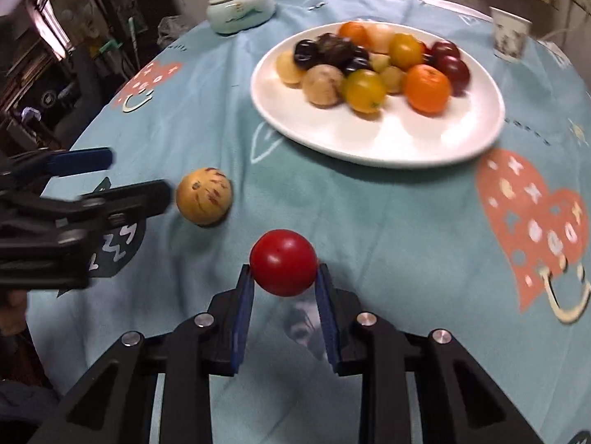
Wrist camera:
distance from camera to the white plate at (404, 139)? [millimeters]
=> 186 millimeters.
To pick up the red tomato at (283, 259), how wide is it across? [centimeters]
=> 3.1 centimeters.
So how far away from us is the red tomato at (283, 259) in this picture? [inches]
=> 4.3 inches.
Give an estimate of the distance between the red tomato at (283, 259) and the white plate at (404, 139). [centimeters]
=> 14.8 centimeters.
